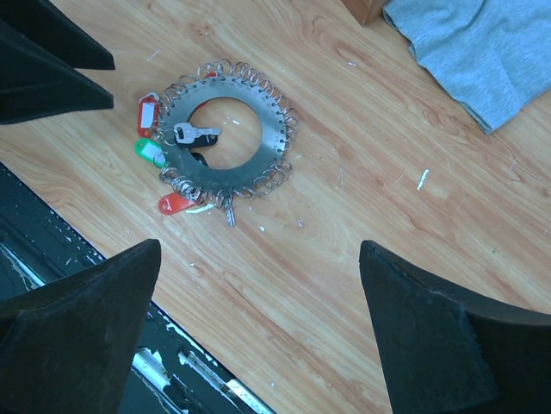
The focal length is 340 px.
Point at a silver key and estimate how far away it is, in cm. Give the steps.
Position in the image: (190, 134)
Edges: (176, 133), (220, 133)
Span in the image = 220 - 176 = 44 px
Actual span: about 4.9 cm
Depth = focal length * actual span / span in the image = 340 * 4.9 / 44 = 37.9 cm
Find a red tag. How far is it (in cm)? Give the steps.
Position in the image: (173, 203)
Edges: (158, 208), (186, 198)
Span in the image = sqrt((186 - 158)^2 + (208 - 198)^2) = 30 px
Actual span: about 3.3 cm
Depth = focal length * actual span / span in the image = 340 * 3.3 / 30 = 37.4 cm
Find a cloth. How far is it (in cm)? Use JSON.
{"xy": [485, 49], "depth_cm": 37.0}
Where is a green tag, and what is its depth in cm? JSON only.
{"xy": [148, 150], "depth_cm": 38.2}
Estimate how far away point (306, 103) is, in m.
0.387
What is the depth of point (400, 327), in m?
0.103
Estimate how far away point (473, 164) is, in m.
0.373
